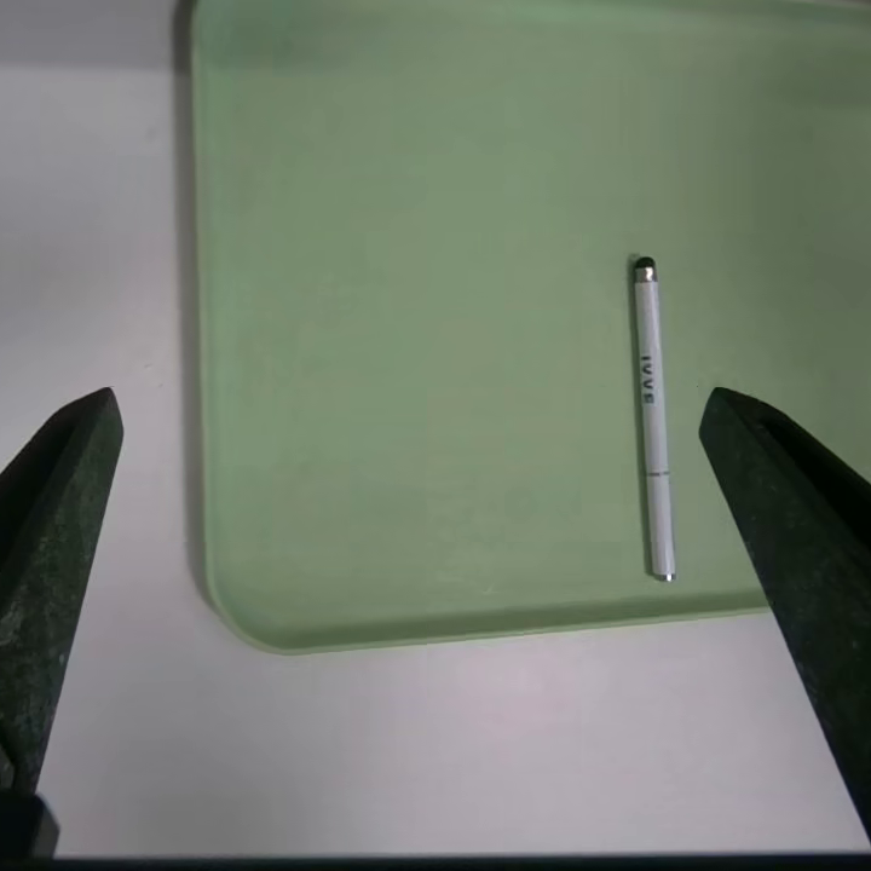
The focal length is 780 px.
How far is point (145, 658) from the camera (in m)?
0.31
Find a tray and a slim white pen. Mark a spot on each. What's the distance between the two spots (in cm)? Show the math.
Tray: pixel (460, 149), depth ≈ 31.9 cm
Slim white pen: pixel (647, 288), depth ≈ 33.0 cm
Offset in the image plane ≈ 9.8 cm
Depth offset = 33.0 - 31.9 = 1.1 cm
Distance = sqrt(offset in the image plane^2 + depth offset^2) = sqrt(9.8^2 + 1.1^2) = 9.9 cm
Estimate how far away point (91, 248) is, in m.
0.29
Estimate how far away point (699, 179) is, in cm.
33.9
